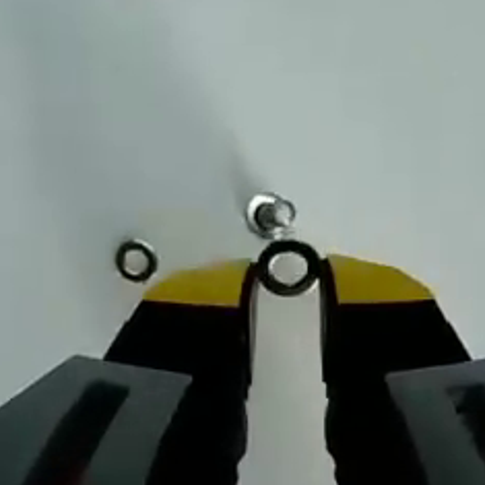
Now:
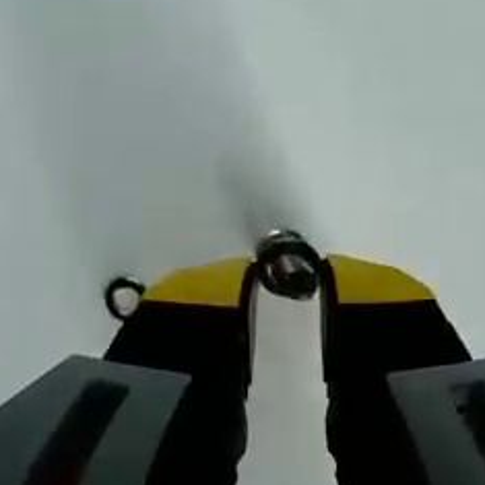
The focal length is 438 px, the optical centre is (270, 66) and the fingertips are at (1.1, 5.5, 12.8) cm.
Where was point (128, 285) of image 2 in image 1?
[138, 254]
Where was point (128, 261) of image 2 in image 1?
[140, 234]
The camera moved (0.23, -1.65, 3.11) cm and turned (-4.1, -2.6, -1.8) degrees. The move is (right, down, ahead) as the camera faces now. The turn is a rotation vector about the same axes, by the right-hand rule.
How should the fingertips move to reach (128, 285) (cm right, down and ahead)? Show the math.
In image 1: (138, 254)
Lens distortion: too large to triangulate
Depth ≈ 14.8 cm
Right of the camera ≈ -5.5 cm
Down from the camera ≈ 8.5 cm
Offset = (right, down, depth) − fingertips = (-5.5, 8.5, 14.8) − (1.1, 5.5, 12.8) = (-6.6, 3.0, 2.0) cm
Between the fingers? no
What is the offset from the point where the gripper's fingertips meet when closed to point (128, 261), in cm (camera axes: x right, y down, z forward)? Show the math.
In image 1: (140, 234)
Lens distortion: too large to triangulate
Depth ≈ 15.1 cm
Right of the camera ≈ -5.5 cm
Down from the camera ≈ 7.5 cm
Offset = (right, down, depth) − fingertips = (-5.5, 7.5, 15.1) − (1.1, 5.5, 12.8) = (-6.6, 2.0, 2.3) cm
Between the fingers? no
